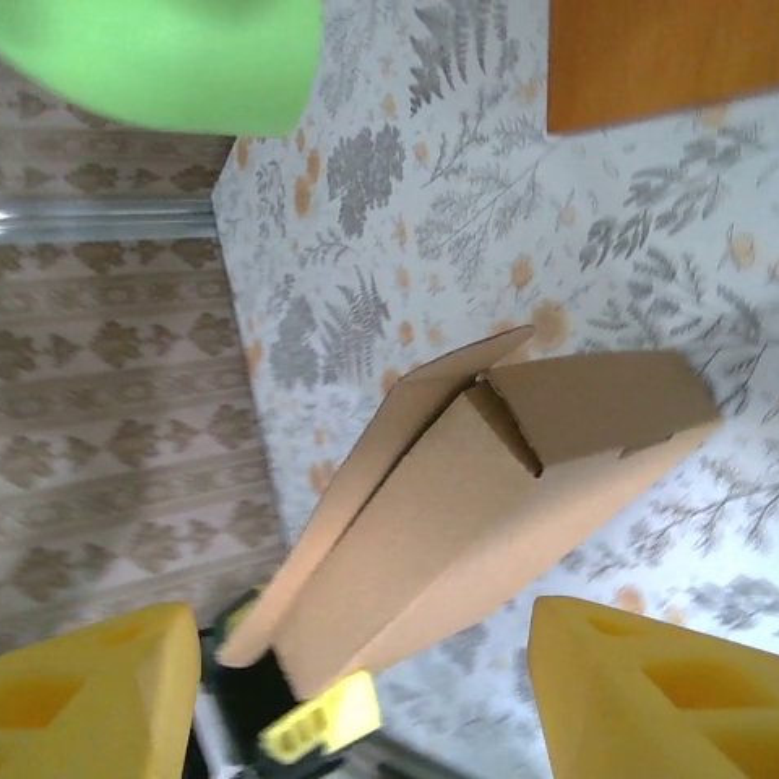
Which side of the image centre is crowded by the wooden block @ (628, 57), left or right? right
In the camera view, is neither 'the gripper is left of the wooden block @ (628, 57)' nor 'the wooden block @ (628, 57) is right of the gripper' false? yes
